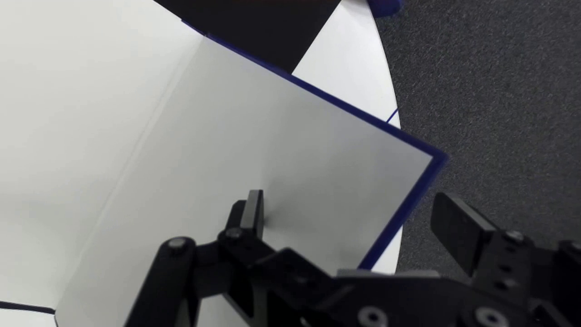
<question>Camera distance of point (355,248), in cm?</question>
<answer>13.5cm</answer>
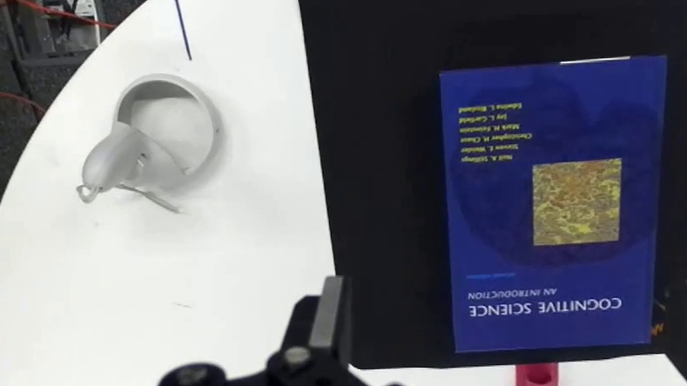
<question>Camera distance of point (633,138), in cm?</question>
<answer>46.2cm</answer>
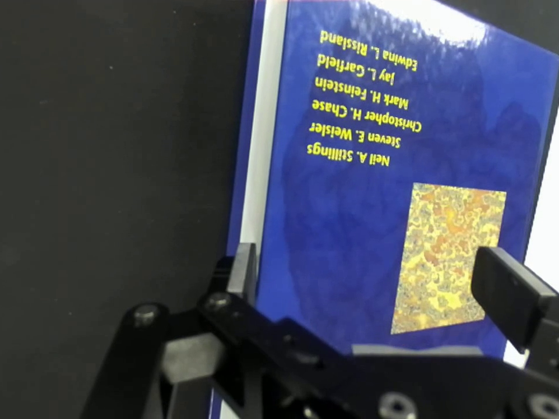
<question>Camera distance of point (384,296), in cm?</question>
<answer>18.5cm</answer>
